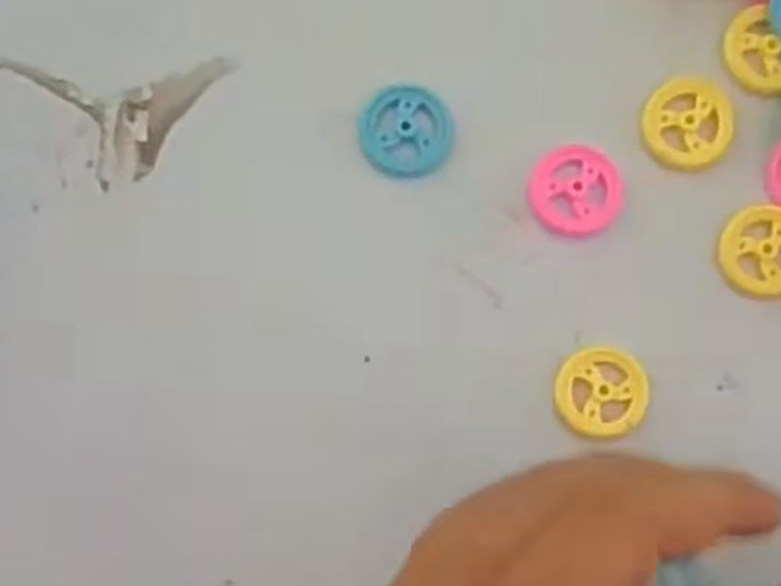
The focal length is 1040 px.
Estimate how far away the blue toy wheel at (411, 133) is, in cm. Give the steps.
Edge pixels: (355, 132), (455, 132)
True span: about 3.3 cm
Span in the image = 455 - 355 = 100 px
Distance = focal length * true span / span in the image = 1040 * 3.3 / 100 = 34.3 cm
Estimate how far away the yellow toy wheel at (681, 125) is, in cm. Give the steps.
Edge pixels: (687, 76), (687, 174)
True span: about 3.2 cm
Span in the image = 174 - 76 = 98 px
Distance = focal length * true span / span in the image = 1040 * 3.2 / 98 = 34.0 cm
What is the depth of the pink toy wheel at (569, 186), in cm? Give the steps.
Edge pixels: (525, 191), (625, 191)
True span: about 3.2 cm
Span in the image = 625 - 525 = 100 px
Distance = focal length * true span / span in the image = 1040 * 3.2 / 100 = 33.3 cm
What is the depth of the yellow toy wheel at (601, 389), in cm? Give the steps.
Edge pixels: (551, 396), (651, 396)
True span: about 3.3 cm
Span in the image = 651 - 551 = 100 px
Distance = focal length * true span / span in the image = 1040 * 3.3 / 100 = 34.3 cm
